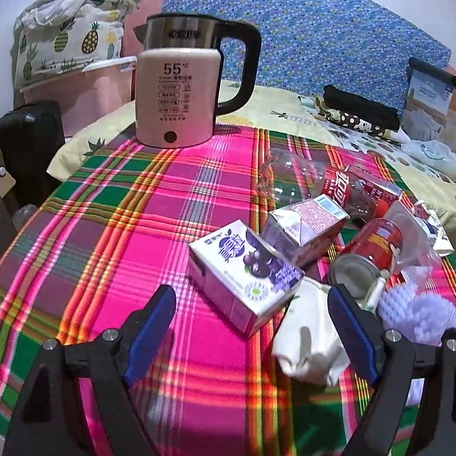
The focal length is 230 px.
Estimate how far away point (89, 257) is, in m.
0.164
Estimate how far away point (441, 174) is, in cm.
84.0
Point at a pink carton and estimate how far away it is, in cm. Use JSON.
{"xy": [305, 227], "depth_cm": 16.7}
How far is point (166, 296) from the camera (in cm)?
10.1
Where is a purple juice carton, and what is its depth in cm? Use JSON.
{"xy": [243, 272], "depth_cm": 14.6}
